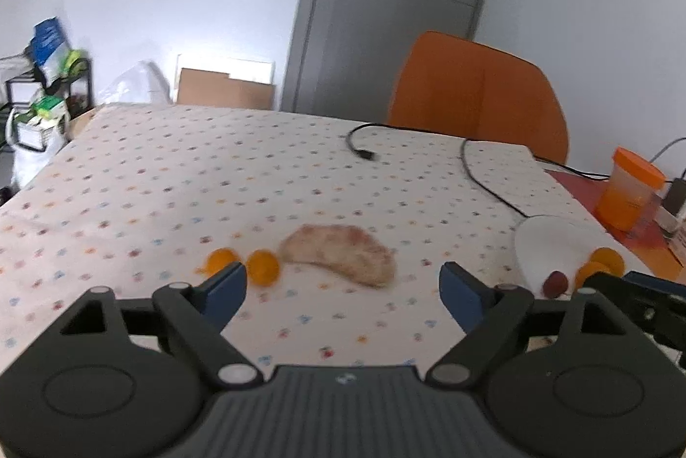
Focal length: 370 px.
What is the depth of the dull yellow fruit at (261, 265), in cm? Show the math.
Actual size ≈ 2.6 cm
Opposite edges: (258, 250), (267, 286)
Size in pixels = √((267 − 258)² + (286 − 250)²) = 37 px
Distance = focal length × actual size ÷ size in pixels = 370 × 2.6 ÷ 37 = 26.0 cm
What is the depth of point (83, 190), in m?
0.274
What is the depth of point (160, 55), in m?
1.502
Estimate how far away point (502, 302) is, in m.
0.089
